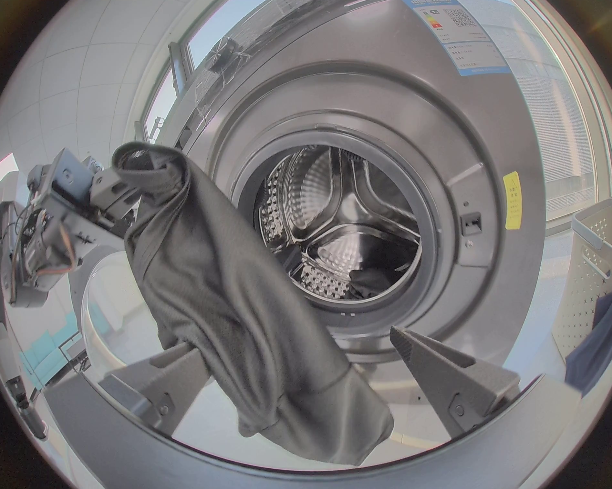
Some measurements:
Quick one: depth of the spot at 307,218 in cm? Digits only. 55.9
The spot at 425,282 or the spot at 354,299, farther from camera? spot at 354,299
The spot at 427,221 is how far from the camera in cm? Digits only. 14.2
